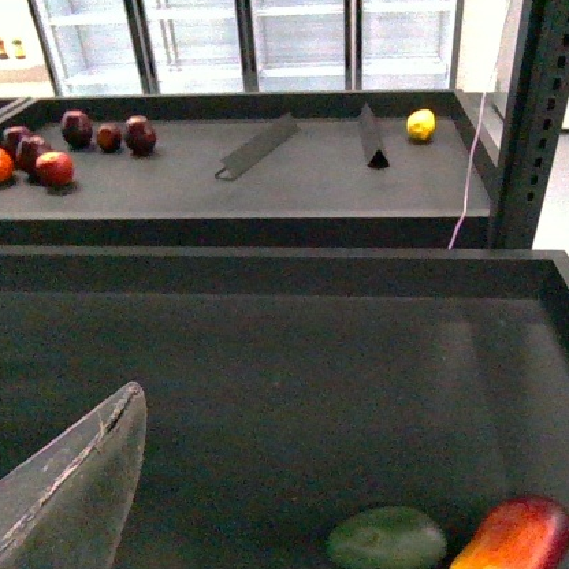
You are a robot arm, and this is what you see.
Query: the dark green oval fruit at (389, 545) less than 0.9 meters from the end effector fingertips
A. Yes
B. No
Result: A. Yes
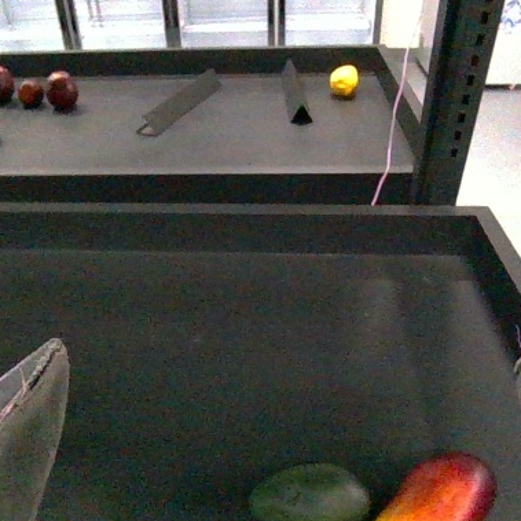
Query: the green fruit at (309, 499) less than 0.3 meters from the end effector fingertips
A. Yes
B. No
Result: B. No
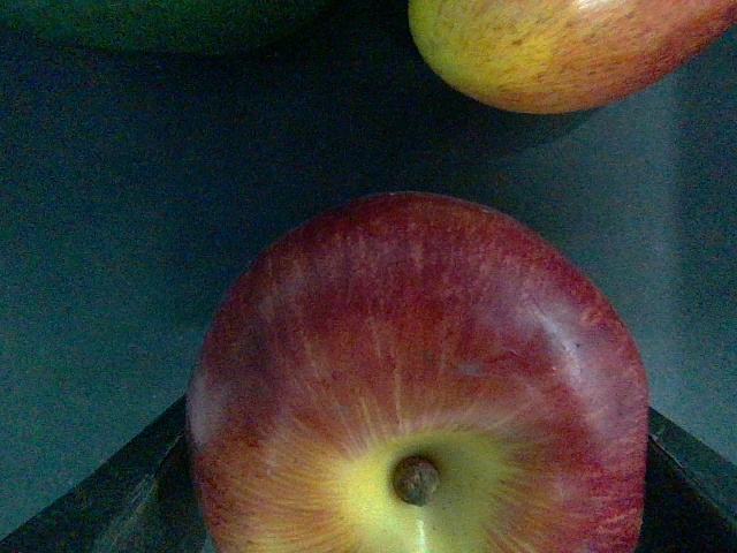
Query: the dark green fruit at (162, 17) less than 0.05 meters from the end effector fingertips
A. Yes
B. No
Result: B. No
